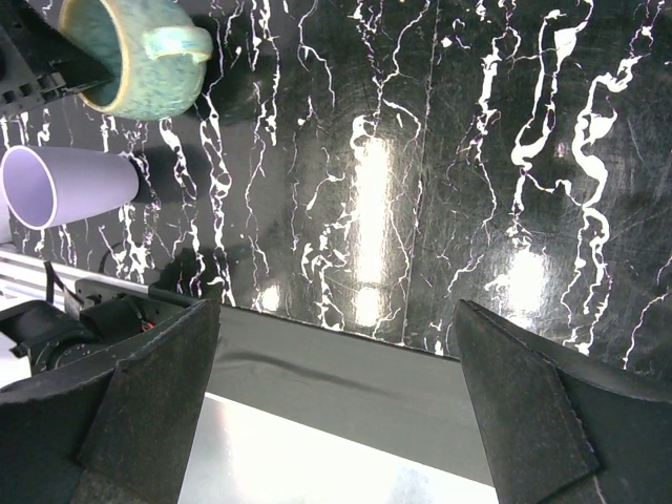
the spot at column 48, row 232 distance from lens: 0.558 m
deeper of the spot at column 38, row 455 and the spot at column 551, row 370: the spot at column 551, row 370
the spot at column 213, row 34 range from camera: 0.382 m
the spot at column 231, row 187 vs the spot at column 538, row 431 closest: the spot at column 538, row 431
